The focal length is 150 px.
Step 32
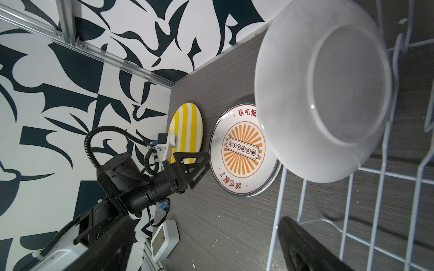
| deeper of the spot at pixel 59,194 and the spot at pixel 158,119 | the spot at pixel 158,119 |
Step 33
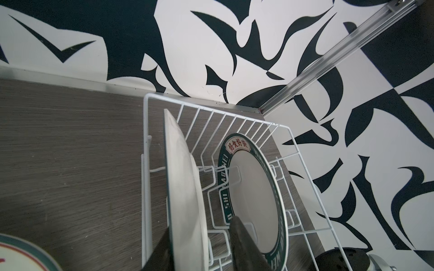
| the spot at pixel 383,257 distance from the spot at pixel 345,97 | 0.402 metres |
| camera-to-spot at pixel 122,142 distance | 0.259 metres |
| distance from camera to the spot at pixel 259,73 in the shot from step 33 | 0.435 metres |
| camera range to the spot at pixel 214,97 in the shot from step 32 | 0.504 metres |
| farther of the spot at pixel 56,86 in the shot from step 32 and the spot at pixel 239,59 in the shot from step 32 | the spot at pixel 56,86 in the shot from step 32 |
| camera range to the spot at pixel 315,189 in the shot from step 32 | 0.250 metres |
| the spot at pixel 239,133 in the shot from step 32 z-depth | 0.380 metres |
